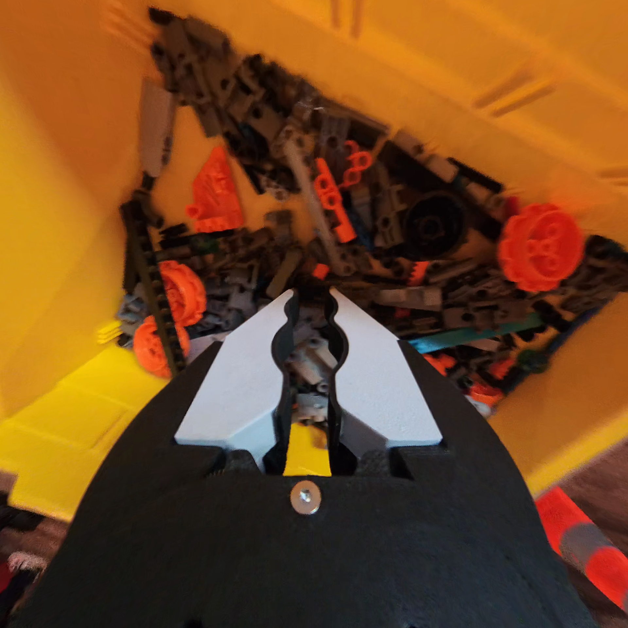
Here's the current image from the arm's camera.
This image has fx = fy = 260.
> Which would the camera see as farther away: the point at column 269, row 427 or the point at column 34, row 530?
point at column 34, row 530
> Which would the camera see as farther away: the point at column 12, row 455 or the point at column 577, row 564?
point at column 577, row 564
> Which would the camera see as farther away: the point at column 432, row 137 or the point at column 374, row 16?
point at column 432, row 137
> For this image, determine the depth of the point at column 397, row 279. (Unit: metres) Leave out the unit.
0.152
